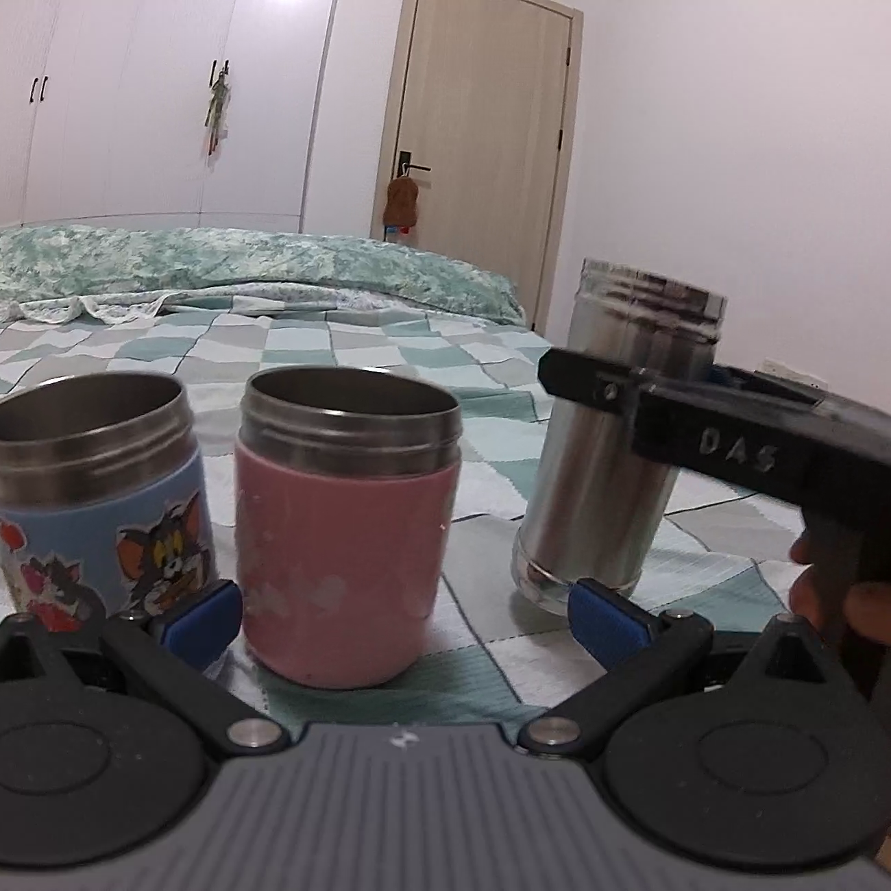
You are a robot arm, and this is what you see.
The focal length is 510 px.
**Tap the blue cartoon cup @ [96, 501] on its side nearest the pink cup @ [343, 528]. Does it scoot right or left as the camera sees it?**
Left.

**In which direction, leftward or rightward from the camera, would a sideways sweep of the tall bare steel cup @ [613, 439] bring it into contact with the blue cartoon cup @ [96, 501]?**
Leftward.

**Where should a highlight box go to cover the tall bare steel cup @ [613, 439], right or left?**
Right.

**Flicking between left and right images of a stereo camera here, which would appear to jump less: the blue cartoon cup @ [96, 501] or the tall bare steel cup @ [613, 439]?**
The tall bare steel cup.

